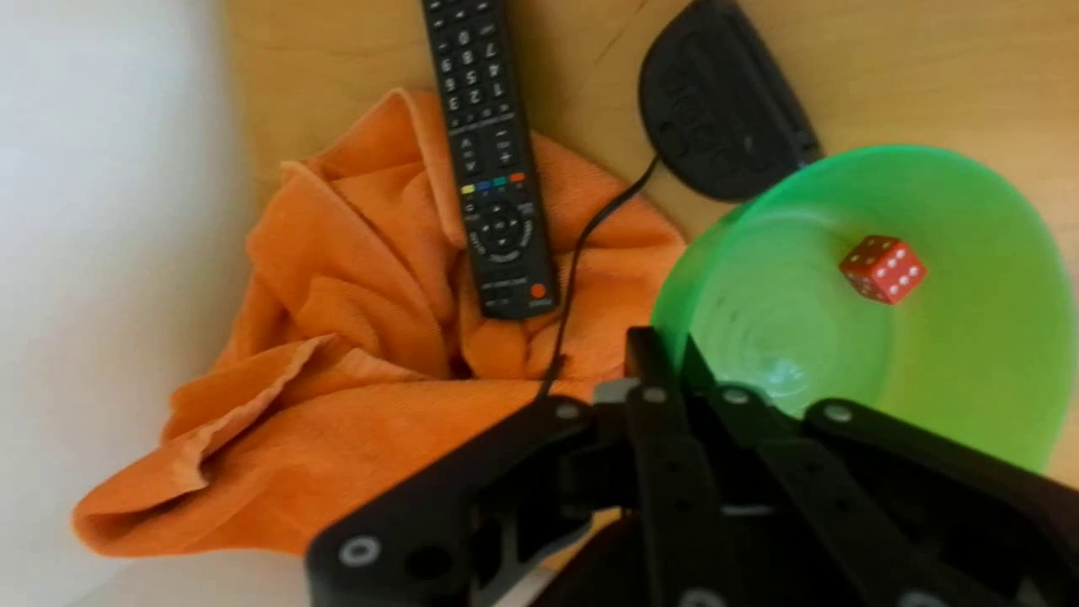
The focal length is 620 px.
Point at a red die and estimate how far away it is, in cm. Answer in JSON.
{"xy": [884, 270], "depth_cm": 19.4}
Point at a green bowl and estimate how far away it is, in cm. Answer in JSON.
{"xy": [995, 363], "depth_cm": 18.4}
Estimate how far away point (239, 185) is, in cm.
50.4
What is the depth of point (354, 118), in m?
0.425
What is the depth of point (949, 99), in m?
0.284
